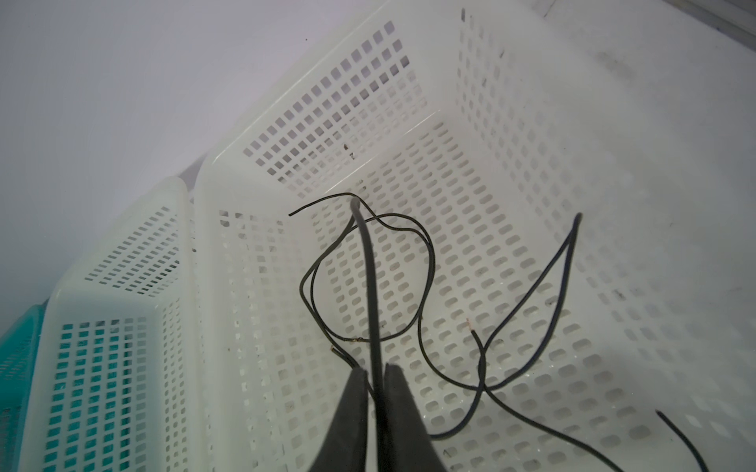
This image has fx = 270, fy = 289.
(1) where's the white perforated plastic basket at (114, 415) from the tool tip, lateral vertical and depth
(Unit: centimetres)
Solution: 30.1cm to the left, 23.6cm down and 12.7cm forward in the hand's frame.
